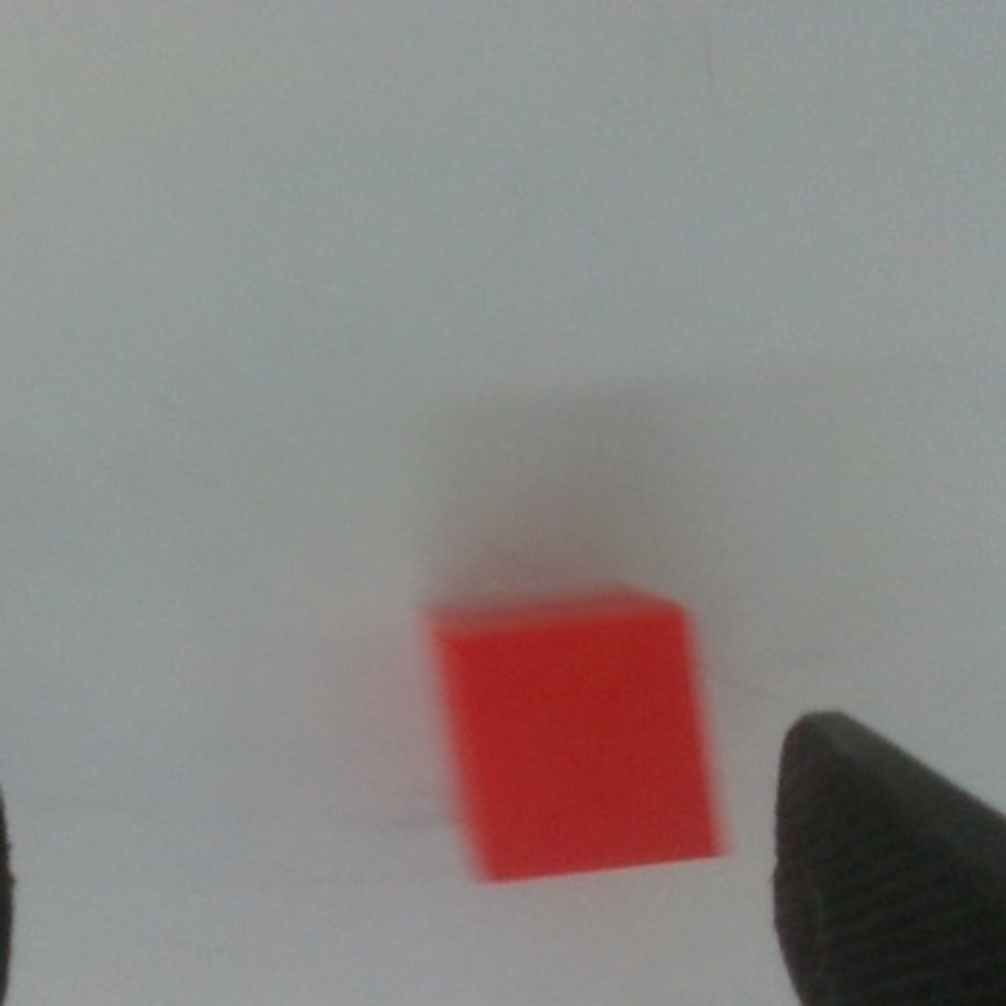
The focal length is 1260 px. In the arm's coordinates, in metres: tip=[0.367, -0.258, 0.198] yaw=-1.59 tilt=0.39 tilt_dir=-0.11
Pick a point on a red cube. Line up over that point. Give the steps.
Red cube: pixel (574, 733)
Where the gripper would land: (371, 637)
Gap right in the picture: about 0.035 m
Gap up in the picture: about -0.013 m
Picture right, in the arm's axes = (cos(yaw), sin(yaw)) = (cos(-1.59), sin(-1.59)) = (-0.019, -1.000)
Picture up, in the arm's axes = (-sin(yaw), cos(yaw)) = (1.000, -0.019)
Move = gap right * picture right + gap up * picture up = 0.035 * (-0.019, -1.000) + (-0.013) * (1.000, -0.019) = (-0.014, -0.035) m
Target = tip + move = (0.367, -0.258) + (-0.014, -0.035) = (0.353, -0.293) m
Distance to move = sqrt((-0.014)^2 + (-0.035)^2) = 0.038 m
Lined up before moving (within 0.02 m)? 0.038 >= 0.02, so no
